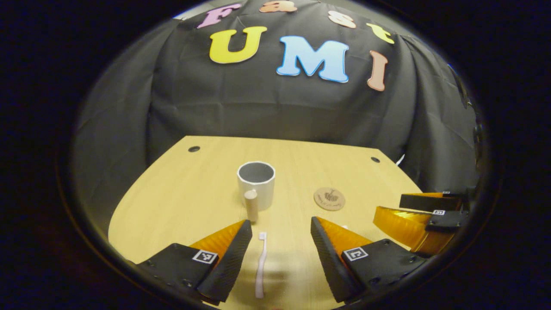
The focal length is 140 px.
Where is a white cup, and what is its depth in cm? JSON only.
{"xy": [255, 171], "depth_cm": 33.4}
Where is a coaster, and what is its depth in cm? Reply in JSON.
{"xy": [329, 200], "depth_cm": 35.2}
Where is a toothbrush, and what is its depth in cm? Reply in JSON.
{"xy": [263, 238], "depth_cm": 24.5}
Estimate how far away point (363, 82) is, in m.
0.51
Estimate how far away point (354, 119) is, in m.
0.64
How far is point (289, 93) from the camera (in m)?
0.59
